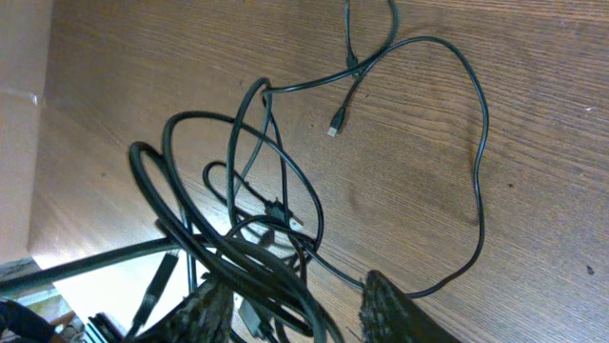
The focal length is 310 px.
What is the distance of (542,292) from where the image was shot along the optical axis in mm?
225

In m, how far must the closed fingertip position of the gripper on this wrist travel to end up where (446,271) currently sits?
0.211

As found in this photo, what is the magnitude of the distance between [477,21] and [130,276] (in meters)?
0.587

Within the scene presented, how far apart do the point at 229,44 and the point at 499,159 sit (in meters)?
0.317

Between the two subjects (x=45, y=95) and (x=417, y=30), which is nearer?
(x=417, y=30)

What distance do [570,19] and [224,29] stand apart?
1.113 ft

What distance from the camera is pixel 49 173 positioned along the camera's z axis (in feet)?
2.220

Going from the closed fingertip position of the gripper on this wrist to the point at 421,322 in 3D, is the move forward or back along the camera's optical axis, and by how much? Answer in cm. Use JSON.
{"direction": "back", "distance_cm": 3.3}

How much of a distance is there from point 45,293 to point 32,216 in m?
1.819

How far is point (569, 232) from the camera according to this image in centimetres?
21.6

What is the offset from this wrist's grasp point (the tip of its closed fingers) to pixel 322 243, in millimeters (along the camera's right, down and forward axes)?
(21, 40, 226)

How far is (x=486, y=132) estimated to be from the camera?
240mm

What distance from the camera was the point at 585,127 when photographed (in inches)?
8.25

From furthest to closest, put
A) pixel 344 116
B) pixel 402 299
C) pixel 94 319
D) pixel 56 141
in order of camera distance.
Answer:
pixel 56 141 → pixel 94 319 → pixel 344 116 → pixel 402 299

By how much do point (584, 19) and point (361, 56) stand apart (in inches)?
6.29

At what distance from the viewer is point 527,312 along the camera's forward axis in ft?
0.755

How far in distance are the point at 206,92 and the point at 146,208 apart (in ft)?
0.713

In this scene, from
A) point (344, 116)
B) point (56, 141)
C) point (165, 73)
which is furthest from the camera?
point (56, 141)

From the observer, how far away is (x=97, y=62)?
0.551 metres

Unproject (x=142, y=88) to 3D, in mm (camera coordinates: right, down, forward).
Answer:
(-250, -129, 481)

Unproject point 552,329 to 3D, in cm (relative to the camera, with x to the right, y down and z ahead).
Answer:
(18.2, 11.5, 22.3)

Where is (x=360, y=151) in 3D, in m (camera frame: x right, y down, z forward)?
(0.056, -0.018, 0.296)

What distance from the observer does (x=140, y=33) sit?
480mm

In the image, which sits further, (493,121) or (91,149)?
(91,149)

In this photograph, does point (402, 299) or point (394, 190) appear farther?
point (394, 190)

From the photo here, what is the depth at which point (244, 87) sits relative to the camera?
0.370m

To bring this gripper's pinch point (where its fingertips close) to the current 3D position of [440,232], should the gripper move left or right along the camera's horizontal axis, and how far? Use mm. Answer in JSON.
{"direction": "right", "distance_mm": 117}
